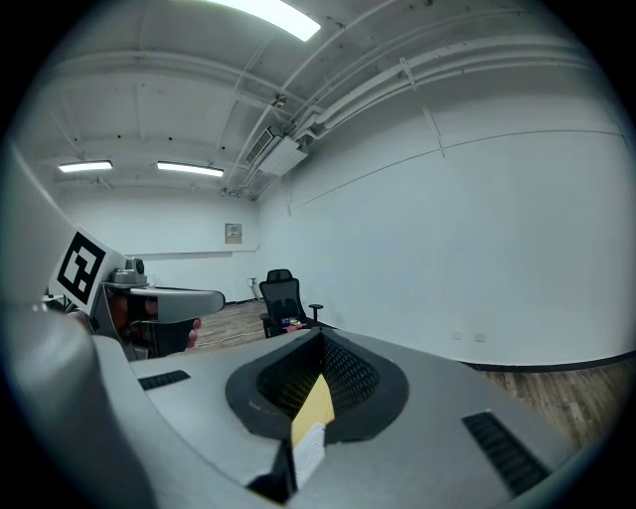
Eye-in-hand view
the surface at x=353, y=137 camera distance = 1.75 m
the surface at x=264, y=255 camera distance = 3.80 m
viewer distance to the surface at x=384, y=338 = 1.58 m
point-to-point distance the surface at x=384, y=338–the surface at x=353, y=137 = 2.66 m
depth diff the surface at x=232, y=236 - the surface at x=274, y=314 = 1.99 m
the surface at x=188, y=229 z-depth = 2.92 m
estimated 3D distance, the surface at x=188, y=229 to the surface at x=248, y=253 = 1.70 m
